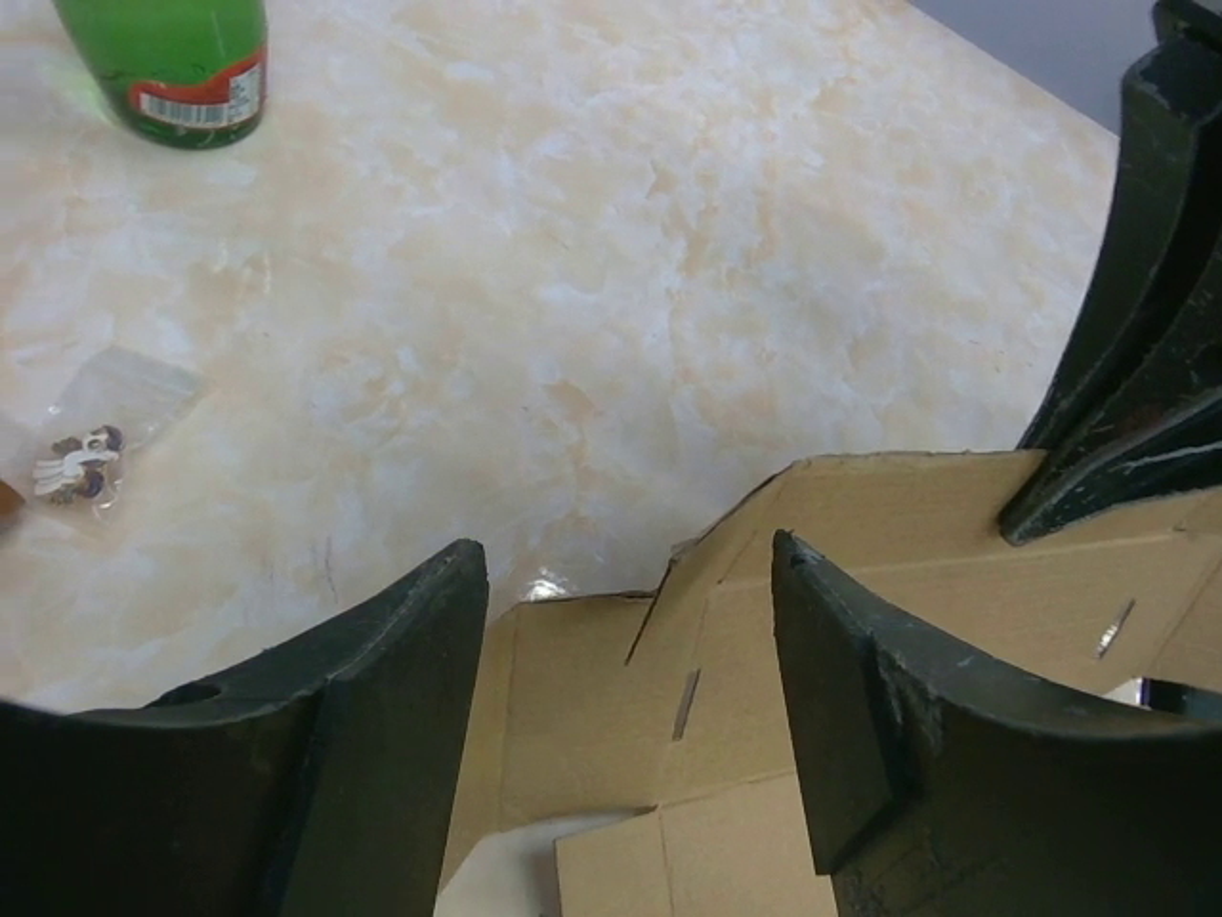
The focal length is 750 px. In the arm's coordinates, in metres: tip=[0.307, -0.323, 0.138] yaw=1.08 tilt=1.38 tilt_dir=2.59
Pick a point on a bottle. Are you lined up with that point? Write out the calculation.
Bottle: at (172, 67)
Going straight down, the gripper lands at: (589, 607)
Error right in the image ≈ -0.152 m
Error up in the image ≈ 0.197 m
Image right, in the arm's axes = (cos(yaw), sin(yaw)) = (cos(1.08), sin(1.08)) = (0.471, 0.882)
Image up, in the arm's axes = (-sin(yaw), cos(yaw)) = (-0.882, 0.471)
Move = error right * image right + error up * image up = -0.152 * (0.471, 0.882) + 0.197 * (-0.882, 0.471) = (-0.245, -0.041) m
New position = tip + move = (0.307, -0.323) + (-0.245, -0.041) = (0.062, -0.364) m
Length of the move = sqrt((-0.245)^2 + (-0.041)^2) = 0.248 m
Lined up (within 0.02 m)? 0.248 >= 0.02, so no
